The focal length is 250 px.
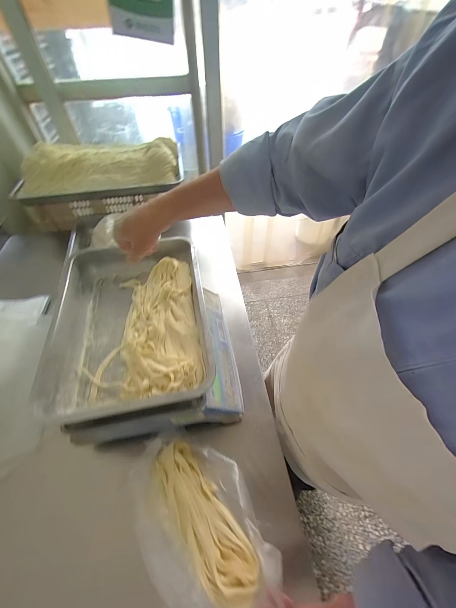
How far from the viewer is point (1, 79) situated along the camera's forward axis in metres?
0.934

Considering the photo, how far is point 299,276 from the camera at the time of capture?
184.8 centimetres

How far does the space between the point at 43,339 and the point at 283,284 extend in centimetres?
147.7

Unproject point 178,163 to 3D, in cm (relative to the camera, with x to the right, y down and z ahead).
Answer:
(-19.8, -55.9, 98.1)

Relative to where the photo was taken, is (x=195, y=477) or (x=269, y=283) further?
(x=269, y=283)

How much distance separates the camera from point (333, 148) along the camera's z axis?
0.802ft

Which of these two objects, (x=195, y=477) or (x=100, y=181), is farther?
(x=100, y=181)

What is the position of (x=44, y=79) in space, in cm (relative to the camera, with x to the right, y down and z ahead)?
(-71.3, -87.4, 96.0)

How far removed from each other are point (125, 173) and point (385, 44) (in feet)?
5.940

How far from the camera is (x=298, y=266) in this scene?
6.273ft

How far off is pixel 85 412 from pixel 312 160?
44.5 cm

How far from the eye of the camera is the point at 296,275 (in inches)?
73.07

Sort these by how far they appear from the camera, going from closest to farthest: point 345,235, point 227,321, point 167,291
1. point 345,235
2. point 167,291
3. point 227,321

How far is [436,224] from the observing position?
16.8cm

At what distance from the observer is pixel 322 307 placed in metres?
0.279

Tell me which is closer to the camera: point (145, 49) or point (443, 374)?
point (443, 374)

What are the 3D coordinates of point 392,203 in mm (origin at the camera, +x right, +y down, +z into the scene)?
(128, -78, 193)

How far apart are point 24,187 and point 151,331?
2.555 feet

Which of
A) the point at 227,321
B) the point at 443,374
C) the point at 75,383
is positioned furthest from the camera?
the point at 227,321

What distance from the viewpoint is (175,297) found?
1.716 feet

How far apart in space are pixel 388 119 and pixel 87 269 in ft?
1.943

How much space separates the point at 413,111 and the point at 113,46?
101.6 centimetres

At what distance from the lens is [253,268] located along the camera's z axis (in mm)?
1926
